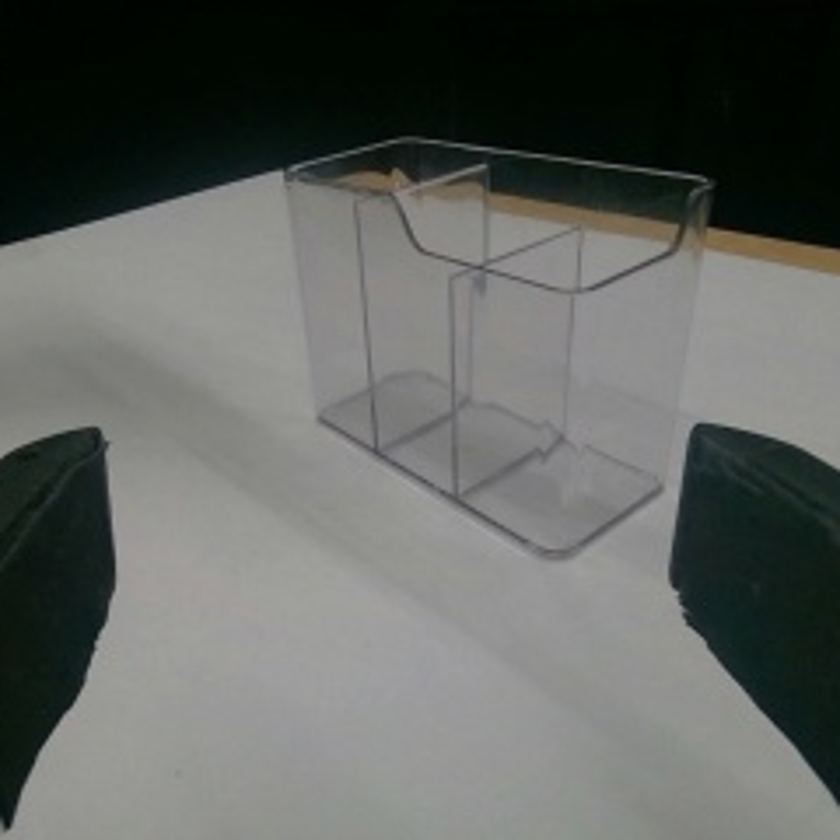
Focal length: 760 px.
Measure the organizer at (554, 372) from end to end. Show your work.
Physical size: about 12.9 cm
Edge pixels: (306, 322), (681, 374)
Size in pixels = sqrt((681 - 306)^2 + (374 - 322)^2) = 379 px
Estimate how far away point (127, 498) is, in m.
0.278
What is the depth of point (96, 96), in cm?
78.5
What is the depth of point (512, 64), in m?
1.550
